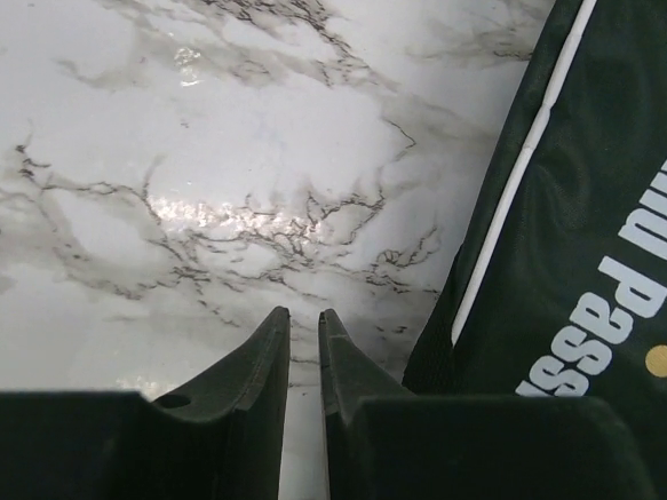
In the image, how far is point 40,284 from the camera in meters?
0.174

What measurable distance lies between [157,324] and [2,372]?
2.51 inches

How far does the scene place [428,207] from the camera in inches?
7.18

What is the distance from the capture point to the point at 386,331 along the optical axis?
178 mm

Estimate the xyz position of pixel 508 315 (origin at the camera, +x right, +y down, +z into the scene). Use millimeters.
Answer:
(52, 20, 134)

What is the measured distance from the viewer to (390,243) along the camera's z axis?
0.593 feet

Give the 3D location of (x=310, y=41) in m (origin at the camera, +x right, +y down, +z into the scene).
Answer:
(-0.009, -0.085, 0.185)

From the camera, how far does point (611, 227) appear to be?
12.8 cm

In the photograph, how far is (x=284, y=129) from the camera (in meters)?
0.182

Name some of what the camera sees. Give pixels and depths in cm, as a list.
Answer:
- bag (572, 214): 13.2 cm

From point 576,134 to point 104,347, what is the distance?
18.2 cm

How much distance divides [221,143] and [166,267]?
5.4 cm

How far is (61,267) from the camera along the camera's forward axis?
17.5cm

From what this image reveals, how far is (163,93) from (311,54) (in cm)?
6.3

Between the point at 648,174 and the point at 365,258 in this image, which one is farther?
the point at 365,258

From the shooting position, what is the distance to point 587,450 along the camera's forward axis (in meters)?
0.031

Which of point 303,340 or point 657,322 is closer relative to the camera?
point 657,322
